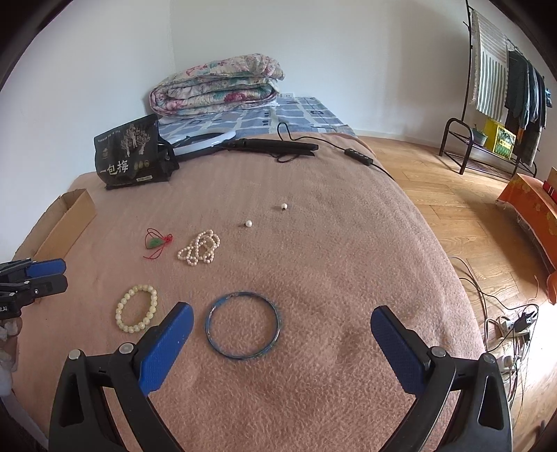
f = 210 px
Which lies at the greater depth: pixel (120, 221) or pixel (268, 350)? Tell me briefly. It would be pixel (120, 221).
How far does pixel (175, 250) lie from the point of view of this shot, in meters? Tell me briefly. 0.25 m.
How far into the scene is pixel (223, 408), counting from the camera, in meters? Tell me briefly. Maybe 0.13 m.
